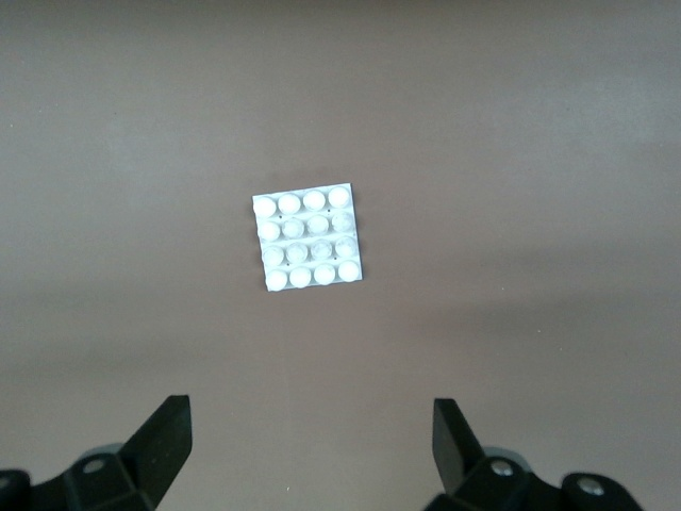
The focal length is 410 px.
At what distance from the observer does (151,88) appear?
1.694 feet

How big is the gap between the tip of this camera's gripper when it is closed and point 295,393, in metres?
0.439

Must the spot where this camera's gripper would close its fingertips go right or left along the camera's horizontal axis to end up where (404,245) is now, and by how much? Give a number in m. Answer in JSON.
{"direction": "right", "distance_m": 0.092}

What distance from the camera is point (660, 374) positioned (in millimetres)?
562

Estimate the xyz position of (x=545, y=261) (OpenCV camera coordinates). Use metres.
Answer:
(0.267, 0.006, 0.541)

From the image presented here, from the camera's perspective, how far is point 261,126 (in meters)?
0.522

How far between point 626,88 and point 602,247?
0.652ft

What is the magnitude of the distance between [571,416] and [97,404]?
2.218 feet

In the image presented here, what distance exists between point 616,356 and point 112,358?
0.700m

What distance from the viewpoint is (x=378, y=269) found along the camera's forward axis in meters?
0.549

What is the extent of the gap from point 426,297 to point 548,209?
7.67 inches

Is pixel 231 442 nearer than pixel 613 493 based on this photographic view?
No

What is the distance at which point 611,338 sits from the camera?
0.556 meters

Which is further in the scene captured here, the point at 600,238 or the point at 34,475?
the point at 34,475

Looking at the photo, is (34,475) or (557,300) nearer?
(557,300)

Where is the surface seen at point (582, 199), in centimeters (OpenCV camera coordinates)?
(30.9, -7.4, 52.8)

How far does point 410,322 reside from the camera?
0.559 m

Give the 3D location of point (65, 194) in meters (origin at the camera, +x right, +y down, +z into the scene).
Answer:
(-0.368, -0.083, 0.540)

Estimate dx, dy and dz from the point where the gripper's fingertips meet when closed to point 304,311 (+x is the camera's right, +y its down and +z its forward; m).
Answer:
(-0.041, 0.014, 0.396)

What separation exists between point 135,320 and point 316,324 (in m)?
0.251

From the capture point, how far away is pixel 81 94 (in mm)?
519

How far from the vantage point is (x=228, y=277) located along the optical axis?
55.5 cm

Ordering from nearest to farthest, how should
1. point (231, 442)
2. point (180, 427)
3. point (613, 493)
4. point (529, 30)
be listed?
point (613, 493)
point (180, 427)
point (529, 30)
point (231, 442)

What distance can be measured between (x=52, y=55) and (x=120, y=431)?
1.688ft

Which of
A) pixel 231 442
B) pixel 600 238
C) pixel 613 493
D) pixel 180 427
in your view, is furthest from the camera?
pixel 231 442

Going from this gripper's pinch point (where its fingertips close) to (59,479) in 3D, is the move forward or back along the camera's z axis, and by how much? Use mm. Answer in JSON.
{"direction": "back", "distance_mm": 50}

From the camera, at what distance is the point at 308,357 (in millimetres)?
570
